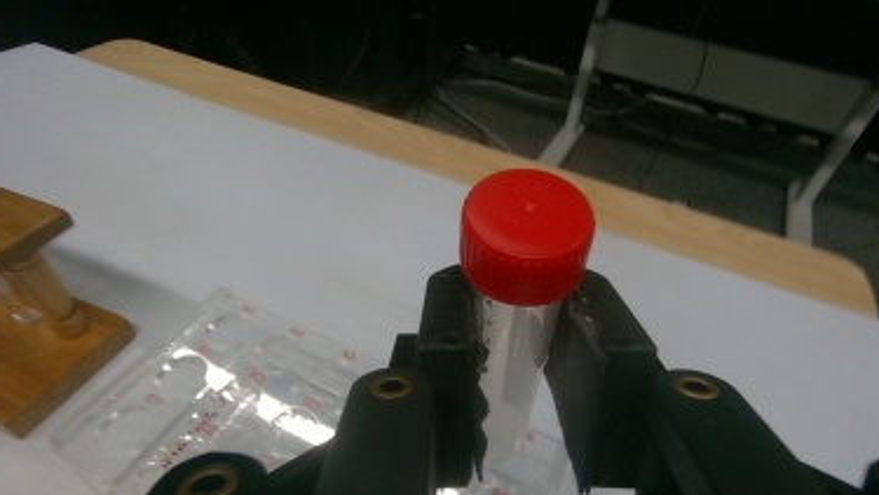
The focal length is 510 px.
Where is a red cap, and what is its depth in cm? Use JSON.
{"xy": [528, 221], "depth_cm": 6.7}
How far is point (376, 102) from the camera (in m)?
1.620
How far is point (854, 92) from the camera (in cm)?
134.5
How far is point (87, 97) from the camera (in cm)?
45.0
